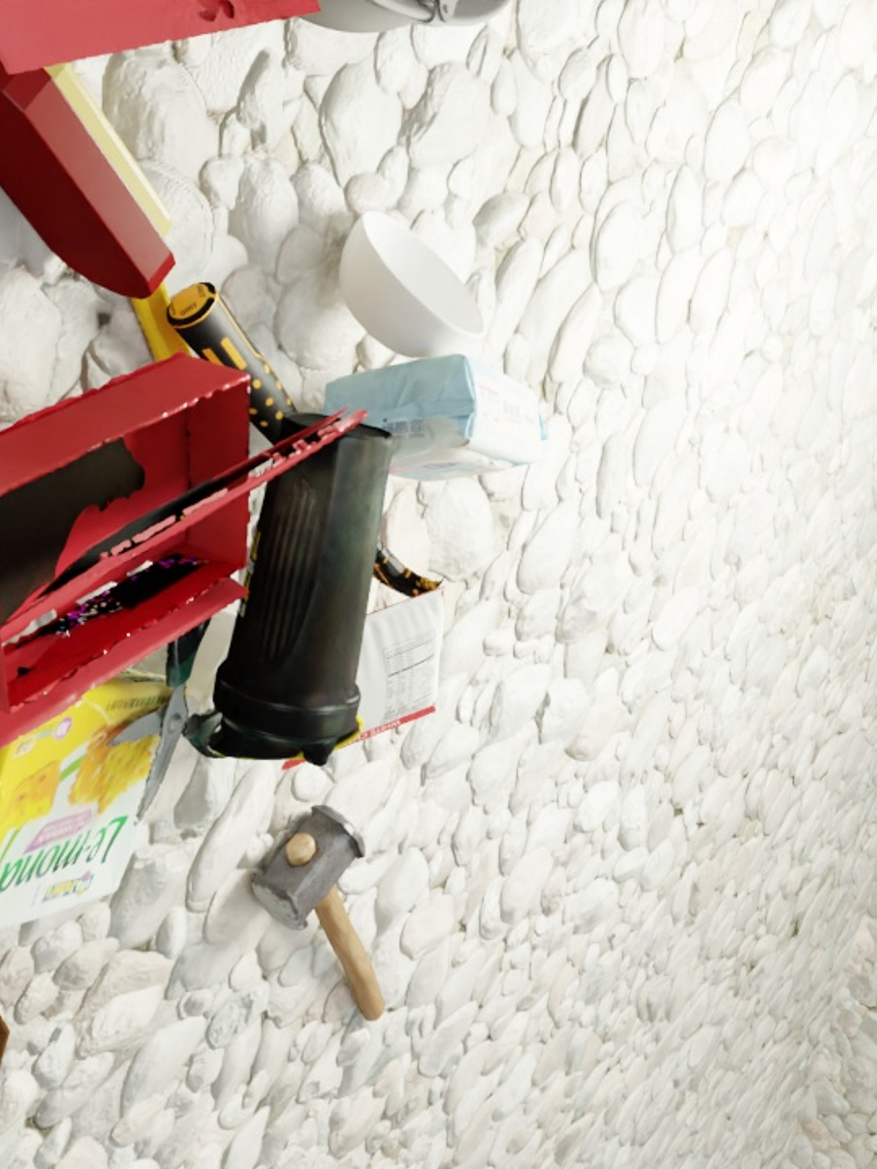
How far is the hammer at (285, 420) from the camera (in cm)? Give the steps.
Edge pixels: (181, 290), (426, 592)
True size parallel to the image plane ≈ 26.3 cm
Size in pixels = √((426 - 181)² + (592 - 290)²) = 389 px
Focal length ≈ 1490 px
Depth = focal length × true size / size in pixels = 1490 × 26.3 / 389 = 100.7 cm
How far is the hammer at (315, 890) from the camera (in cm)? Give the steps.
Edge pixels: (259, 868), (386, 1006)
True size parallel to the image plane ≈ 16.8 cm
Size in pixels = √((386 - 259)² + (1006 - 868)²) = 188 px
Depth = focal length × true size / size in pixels = 1490 × 16.8 / 188 = 133.1 cm
